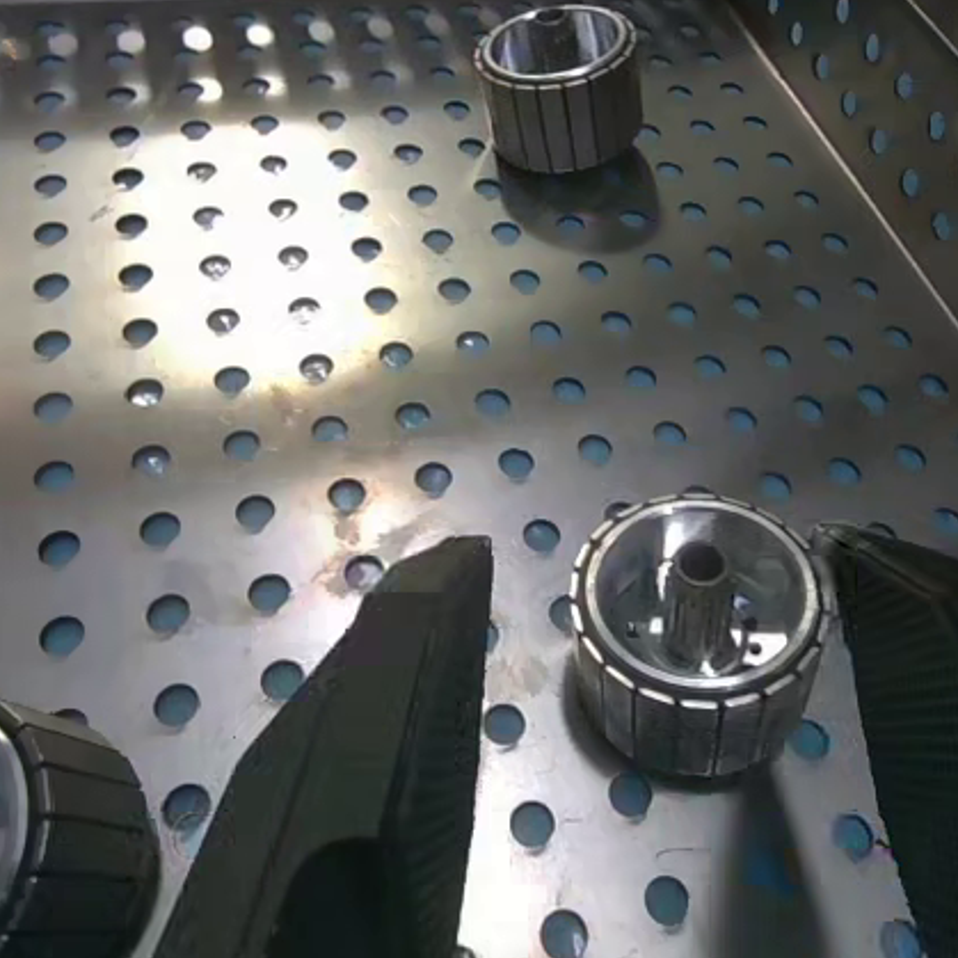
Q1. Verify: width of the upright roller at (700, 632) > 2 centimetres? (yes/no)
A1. yes

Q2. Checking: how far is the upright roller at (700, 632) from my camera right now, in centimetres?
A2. Approximately 12.1 centimetres.

